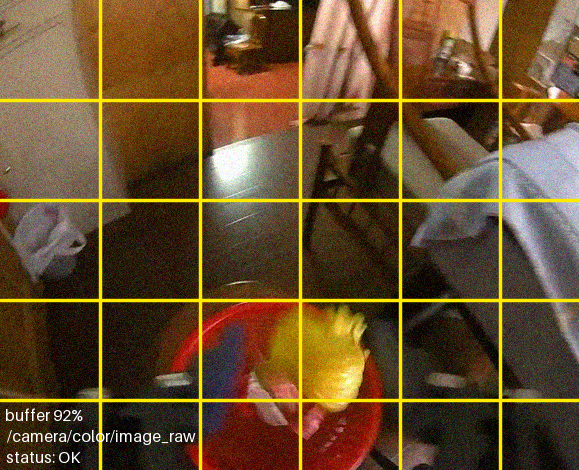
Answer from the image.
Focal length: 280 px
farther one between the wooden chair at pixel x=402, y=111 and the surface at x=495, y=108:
The surface at x=495, y=108.
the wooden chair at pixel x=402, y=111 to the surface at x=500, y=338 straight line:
396 mm.
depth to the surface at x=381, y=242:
681 mm.
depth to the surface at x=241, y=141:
1533 mm.
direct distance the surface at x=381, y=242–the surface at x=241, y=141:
1131 mm.
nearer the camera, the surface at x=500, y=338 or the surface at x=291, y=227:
The surface at x=500, y=338.
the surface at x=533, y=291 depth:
141 mm.
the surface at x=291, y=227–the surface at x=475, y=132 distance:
785 mm.
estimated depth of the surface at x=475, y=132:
784 mm.
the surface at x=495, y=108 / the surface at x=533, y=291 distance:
858 mm.
